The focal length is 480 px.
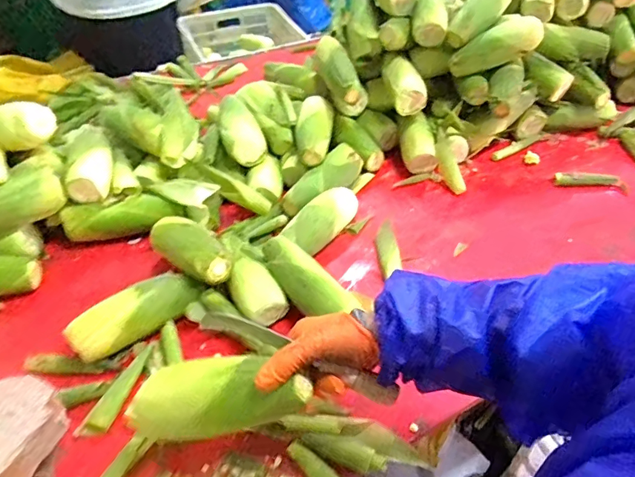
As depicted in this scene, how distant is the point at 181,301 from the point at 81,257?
0.27 m

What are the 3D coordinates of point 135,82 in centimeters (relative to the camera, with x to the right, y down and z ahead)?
(-45.5, -39.9, 129.7)

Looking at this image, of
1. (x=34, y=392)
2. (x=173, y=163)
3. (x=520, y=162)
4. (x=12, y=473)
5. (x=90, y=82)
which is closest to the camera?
(x=12, y=473)

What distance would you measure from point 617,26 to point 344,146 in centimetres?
71.7

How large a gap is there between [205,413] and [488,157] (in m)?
0.83

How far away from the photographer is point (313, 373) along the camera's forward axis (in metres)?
0.47

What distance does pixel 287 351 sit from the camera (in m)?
0.43

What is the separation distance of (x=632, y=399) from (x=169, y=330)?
0.62m

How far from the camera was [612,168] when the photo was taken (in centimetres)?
93.9

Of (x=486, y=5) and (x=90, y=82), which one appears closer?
(x=486, y=5)

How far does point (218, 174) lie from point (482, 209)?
1.641 feet

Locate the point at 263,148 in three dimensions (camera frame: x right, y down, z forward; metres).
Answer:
(-0.101, -0.175, 0.948)

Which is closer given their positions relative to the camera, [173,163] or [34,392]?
[34,392]

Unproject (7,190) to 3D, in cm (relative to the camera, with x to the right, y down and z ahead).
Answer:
(-47.1, -7.3, 80.6)

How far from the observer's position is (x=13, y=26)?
2099 mm

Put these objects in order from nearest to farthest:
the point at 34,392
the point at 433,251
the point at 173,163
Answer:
the point at 34,392
the point at 433,251
the point at 173,163

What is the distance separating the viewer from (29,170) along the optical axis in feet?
2.75

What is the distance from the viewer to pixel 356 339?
1.449ft

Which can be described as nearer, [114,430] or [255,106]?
[114,430]

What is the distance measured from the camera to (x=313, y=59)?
3.461ft

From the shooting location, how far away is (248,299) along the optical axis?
72.1 centimetres

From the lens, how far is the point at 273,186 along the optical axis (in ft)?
3.08

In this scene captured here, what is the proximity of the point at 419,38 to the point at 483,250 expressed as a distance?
47.4cm
